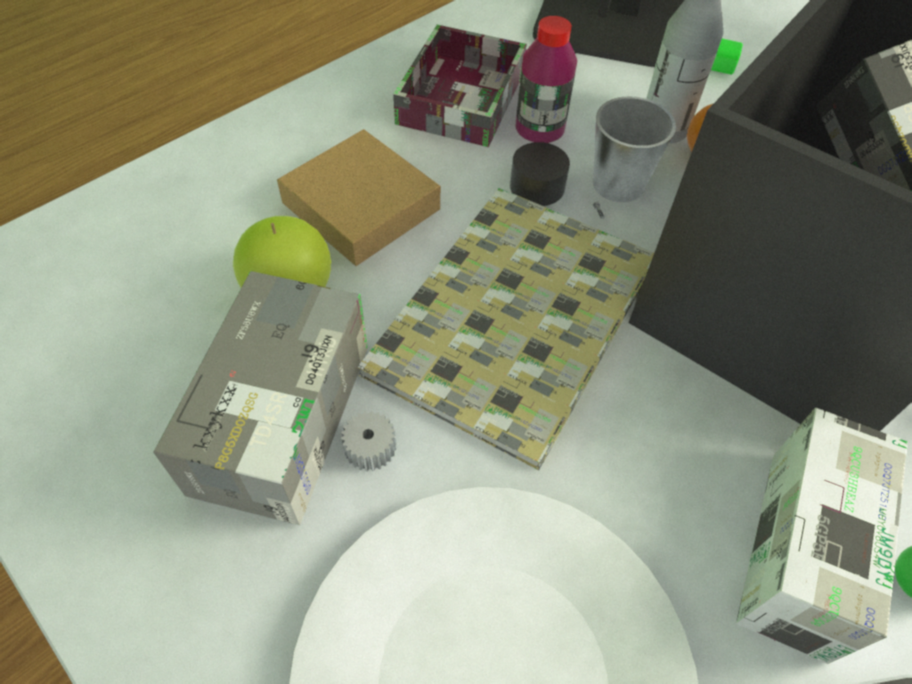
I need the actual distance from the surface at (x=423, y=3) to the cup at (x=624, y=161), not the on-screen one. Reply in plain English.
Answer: The straight-line distance between the surface at (x=423, y=3) and the cup at (x=624, y=161) is 156 cm.
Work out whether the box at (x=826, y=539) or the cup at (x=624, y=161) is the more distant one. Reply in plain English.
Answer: When the box at (x=826, y=539) and the cup at (x=624, y=161) are compared by camera distance, the farther is the cup.
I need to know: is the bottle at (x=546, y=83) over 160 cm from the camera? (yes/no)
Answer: No.
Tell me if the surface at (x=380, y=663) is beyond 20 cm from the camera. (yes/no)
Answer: Yes.
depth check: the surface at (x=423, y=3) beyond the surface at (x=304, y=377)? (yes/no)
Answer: Yes.
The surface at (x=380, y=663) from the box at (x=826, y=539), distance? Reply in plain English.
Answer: The box at (x=826, y=539) lies at a distance from the surface at (x=380, y=663) of about 29 cm.
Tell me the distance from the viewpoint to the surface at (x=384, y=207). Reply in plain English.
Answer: The surface at (x=384, y=207) lies at roughly 65 cm from the camera.
